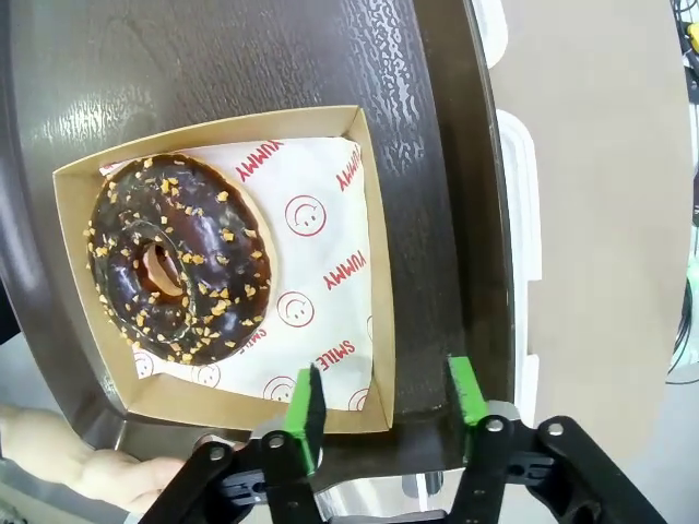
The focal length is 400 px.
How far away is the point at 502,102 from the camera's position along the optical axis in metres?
0.353

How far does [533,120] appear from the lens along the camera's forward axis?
35.5 cm

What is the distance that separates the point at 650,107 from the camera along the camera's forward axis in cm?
32.9

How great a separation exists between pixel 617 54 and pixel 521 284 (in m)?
0.286

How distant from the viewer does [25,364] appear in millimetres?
1742

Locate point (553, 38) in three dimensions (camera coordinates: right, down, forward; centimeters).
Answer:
(21.1, -23.6, 32.2)

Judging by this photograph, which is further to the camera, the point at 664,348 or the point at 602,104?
the point at 664,348

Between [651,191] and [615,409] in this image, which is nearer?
[651,191]

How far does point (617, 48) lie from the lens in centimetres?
31.2

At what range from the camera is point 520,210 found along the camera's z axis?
36.9 cm

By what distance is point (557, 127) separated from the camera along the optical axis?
355 millimetres

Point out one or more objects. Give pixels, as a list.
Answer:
- cardboard box (366,274)

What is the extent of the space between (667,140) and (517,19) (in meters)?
0.228

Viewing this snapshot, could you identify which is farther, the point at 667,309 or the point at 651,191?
the point at 667,309

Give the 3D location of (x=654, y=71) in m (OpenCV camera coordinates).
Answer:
(0.349, -0.224, 0.312)

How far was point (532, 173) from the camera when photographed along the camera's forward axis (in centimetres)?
34.9

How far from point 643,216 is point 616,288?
0.095 metres

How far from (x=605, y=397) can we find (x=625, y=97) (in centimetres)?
40.0
